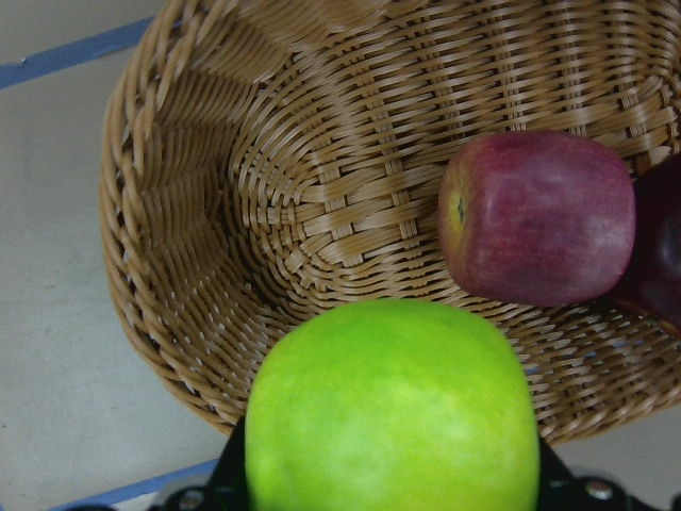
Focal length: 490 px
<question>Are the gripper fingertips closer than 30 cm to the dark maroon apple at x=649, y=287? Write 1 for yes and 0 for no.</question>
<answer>1</answer>
